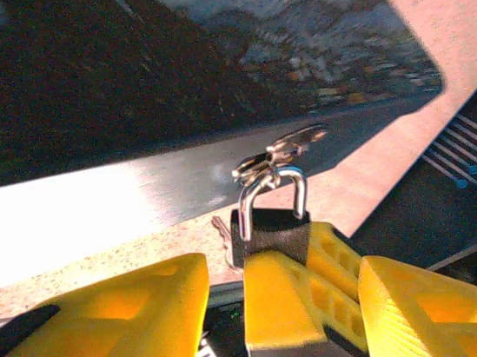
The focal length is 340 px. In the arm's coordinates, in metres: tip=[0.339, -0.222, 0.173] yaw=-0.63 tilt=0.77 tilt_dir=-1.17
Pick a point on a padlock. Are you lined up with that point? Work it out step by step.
Padlock: at (259, 228)
Spot straight below the gripper: (90, 37)
Error right in the image ~ 0.010 m
Error up in the image ~ -0.024 m
Image right, in the arm's axes = (cos(yaw), sin(yaw)) = (cos(-0.63), sin(-0.63)) = (0.808, -0.589)
Image up, in the arm's axes = (-sin(yaw), cos(yaw)) = (0.589, 0.808)
Move = error right * image right + error up * image up = 0.010 * (0.808, -0.589) + (-0.024) * (0.589, 0.808) = (-0.006, -0.025) m
Target = tip + move = (0.339, -0.222) + (-0.006, -0.025) = (0.333, -0.247) m
Length of the move = sqrt((-0.006)**2 + (-0.025)**2) = 0.026 m
Lined up (within 0.02 m)? 0.026 >= 0.02, so no
